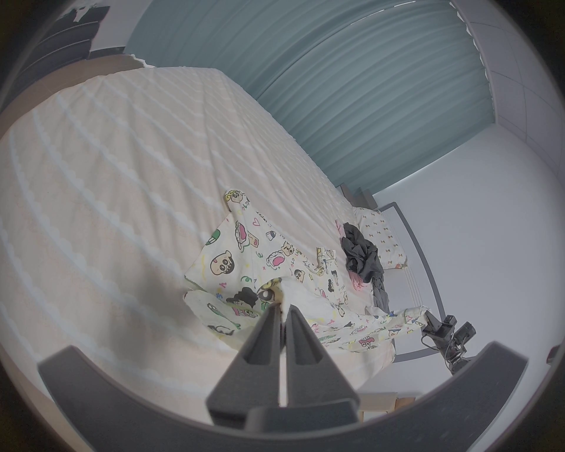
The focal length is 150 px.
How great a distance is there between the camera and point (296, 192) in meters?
0.650

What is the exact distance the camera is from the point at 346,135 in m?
1.314

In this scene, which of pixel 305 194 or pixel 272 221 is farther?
pixel 305 194

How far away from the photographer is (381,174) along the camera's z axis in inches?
63.32

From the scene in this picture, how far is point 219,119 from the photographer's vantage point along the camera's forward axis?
454mm

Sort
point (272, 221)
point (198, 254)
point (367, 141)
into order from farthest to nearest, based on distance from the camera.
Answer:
point (367, 141) > point (272, 221) > point (198, 254)

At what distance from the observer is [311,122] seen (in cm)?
125.9

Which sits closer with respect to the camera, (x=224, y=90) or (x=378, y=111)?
(x=224, y=90)

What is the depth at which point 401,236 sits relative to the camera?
1277 millimetres

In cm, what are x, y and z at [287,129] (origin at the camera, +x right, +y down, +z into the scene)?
(5.3, -93.4, 133.1)

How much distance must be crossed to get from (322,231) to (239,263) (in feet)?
1.559

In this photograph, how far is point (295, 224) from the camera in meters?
0.513

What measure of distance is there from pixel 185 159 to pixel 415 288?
1.620m

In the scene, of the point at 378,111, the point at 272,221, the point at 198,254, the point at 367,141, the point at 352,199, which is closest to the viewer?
the point at 198,254

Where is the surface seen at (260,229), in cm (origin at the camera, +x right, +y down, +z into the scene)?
(-5.2, 0.7, 36.9)

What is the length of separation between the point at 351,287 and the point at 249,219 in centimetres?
59.3

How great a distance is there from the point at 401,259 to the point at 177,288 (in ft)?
5.023

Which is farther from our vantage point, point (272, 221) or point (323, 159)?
point (323, 159)

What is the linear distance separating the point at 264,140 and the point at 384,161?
60.42 inches

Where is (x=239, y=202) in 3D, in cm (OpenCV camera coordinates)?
(-9.2, -5.0, 31.6)

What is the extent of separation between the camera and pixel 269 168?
557 millimetres

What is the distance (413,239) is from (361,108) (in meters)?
1.324

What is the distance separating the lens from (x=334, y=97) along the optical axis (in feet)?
3.458
